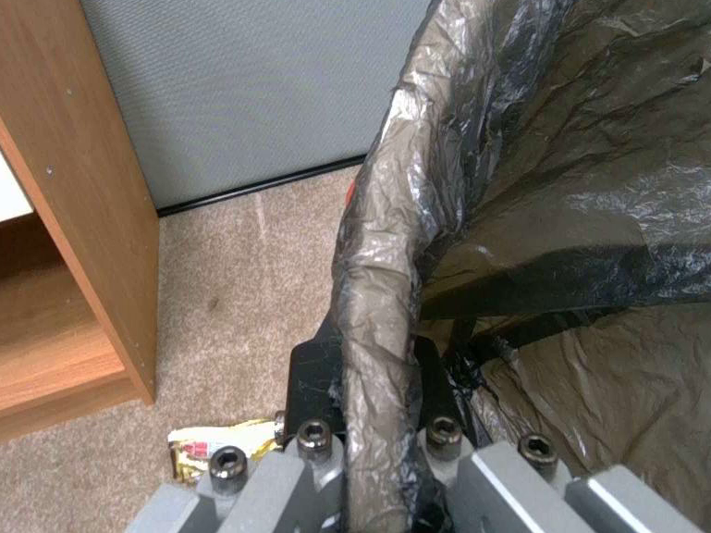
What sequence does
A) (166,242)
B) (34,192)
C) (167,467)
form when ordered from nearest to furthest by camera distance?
(34,192), (167,467), (166,242)

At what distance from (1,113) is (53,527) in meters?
0.417

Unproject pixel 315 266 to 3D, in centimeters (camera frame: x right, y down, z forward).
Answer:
(-7.1, 0.1, 78.4)

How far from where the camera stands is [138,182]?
76.7 cm

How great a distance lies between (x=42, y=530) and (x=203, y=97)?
54.2 cm

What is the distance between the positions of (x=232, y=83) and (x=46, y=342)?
1.378 feet

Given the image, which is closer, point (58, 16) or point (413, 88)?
point (413, 88)

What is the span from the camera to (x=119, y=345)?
573mm

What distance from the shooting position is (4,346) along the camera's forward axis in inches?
24.82

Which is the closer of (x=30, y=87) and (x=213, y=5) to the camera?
(x=30, y=87)

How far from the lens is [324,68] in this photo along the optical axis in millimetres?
776

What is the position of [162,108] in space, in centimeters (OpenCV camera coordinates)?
(-32.7, -20.0, 74.2)

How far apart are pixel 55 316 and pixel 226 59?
40.4cm

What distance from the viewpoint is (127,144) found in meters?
0.739

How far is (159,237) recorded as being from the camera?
0.839 m

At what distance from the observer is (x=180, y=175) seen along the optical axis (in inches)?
32.76

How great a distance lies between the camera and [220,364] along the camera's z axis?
2.248 ft

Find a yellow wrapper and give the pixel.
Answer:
(221, 443)
